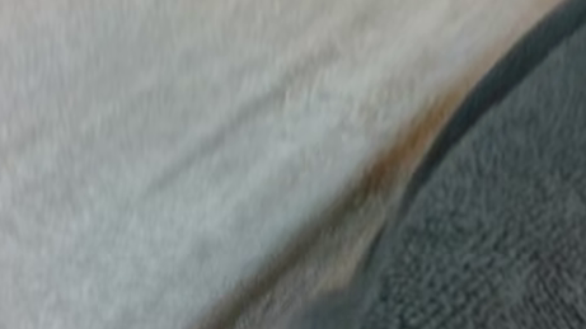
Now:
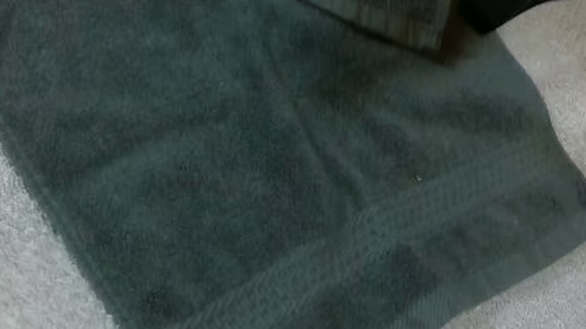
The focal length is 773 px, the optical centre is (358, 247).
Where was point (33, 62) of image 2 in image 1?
out of view
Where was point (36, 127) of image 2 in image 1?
out of view
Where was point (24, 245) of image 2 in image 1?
out of view
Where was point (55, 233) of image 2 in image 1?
out of view
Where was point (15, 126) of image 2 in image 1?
out of view
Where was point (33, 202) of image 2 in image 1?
out of view
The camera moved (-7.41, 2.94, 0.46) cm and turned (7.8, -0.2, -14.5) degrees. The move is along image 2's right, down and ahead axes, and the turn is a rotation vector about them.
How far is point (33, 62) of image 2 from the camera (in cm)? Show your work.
In image 1: out of view, so can't triangulate
Depth ≈ 31.2 cm
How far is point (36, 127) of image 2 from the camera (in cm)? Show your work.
In image 1: out of view, so can't triangulate
Depth ≈ 30.7 cm
